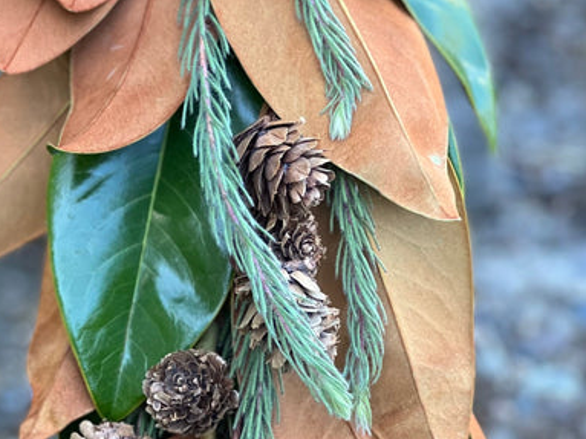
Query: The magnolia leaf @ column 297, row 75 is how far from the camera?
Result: Roughly 512 millimeters.
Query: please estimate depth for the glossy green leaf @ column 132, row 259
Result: Its depth is about 518 millimeters.
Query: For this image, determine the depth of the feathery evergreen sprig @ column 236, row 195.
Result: About 490 millimeters from the camera.
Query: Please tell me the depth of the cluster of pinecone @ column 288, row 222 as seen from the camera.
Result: 497 millimeters.
